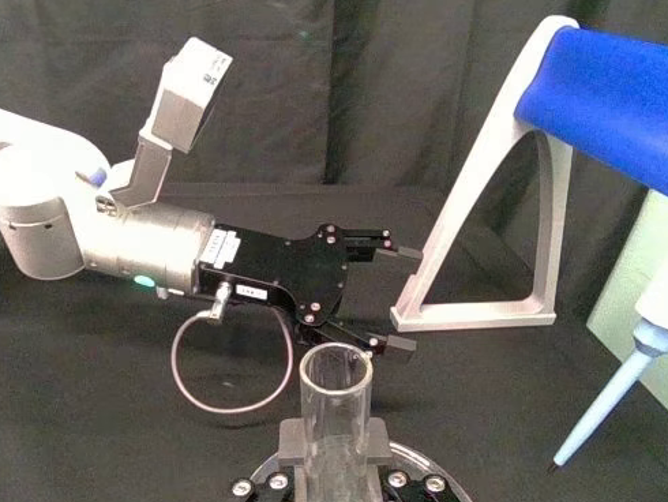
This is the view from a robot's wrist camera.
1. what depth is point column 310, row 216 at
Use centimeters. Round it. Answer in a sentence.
Relative to the camera, point column 310, row 216 sits at a depth of 73 centimeters.
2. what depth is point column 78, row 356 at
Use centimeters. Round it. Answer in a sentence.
Relative to the camera, point column 78, row 356 sits at a depth of 43 centimeters.
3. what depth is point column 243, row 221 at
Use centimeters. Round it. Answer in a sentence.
Relative to the camera, point column 243, row 221 sits at a depth of 70 centimeters.
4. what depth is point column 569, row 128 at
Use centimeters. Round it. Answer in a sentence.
Relative to the camera, point column 569, row 128 sits at a depth of 38 centimeters.
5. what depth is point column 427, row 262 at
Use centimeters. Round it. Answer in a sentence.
Relative to the camera, point column 427, row 262 sits at a depth of 49 centimeters.
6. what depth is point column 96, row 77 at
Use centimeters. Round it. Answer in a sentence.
Relative to the camera, point column 96, row 77 sits at a depth of 71 centimeters.
